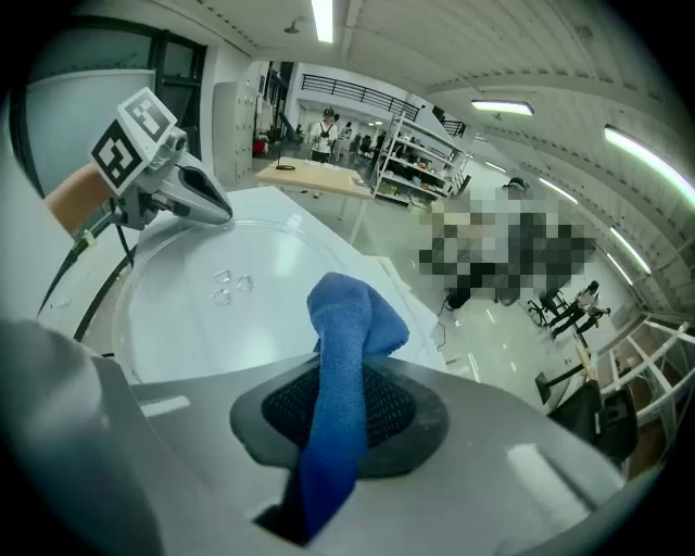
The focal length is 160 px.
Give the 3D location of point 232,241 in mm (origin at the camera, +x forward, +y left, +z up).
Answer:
(199, 157, 43)

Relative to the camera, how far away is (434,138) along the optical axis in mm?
2829

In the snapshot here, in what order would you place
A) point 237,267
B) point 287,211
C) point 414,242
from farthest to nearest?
point 414,242
point 287,211
point 237,267

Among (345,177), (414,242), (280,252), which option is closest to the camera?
(280,252)

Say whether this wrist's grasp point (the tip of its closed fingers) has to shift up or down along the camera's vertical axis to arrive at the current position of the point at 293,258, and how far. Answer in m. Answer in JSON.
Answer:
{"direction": "up", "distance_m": 0.070}

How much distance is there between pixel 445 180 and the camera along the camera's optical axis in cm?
332.5

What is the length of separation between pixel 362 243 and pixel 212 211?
2.090 metres

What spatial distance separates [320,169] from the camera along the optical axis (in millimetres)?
1545

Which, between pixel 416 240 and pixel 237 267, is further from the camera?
pixel 416 240

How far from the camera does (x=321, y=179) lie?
133.5 cm

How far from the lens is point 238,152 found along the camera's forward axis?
2.185 metres

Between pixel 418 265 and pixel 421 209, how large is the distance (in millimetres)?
2242

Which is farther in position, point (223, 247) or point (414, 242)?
point (414, 242)

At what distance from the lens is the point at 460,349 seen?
1407mm

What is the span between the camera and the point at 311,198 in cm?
272.4

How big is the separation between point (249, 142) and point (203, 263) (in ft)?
12.577

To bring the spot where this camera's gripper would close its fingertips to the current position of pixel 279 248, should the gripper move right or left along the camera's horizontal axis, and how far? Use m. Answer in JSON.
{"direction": "left", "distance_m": 0.085}

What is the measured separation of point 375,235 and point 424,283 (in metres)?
1.026

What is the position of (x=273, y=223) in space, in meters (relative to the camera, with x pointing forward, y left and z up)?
(0.249, 0.120, 0.080)

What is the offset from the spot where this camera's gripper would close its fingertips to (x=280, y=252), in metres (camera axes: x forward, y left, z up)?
(0.103, 0.081, 0.080)

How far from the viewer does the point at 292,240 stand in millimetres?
232

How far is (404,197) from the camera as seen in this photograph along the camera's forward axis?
382.7 centimetres

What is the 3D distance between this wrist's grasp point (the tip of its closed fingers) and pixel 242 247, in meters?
0.183

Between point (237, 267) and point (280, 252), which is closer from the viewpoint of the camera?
point (237, 267)

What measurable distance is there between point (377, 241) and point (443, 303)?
48.29 inches

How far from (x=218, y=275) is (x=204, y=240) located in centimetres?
7.5

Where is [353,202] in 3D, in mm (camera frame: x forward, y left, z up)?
(3005, -141, 1347)
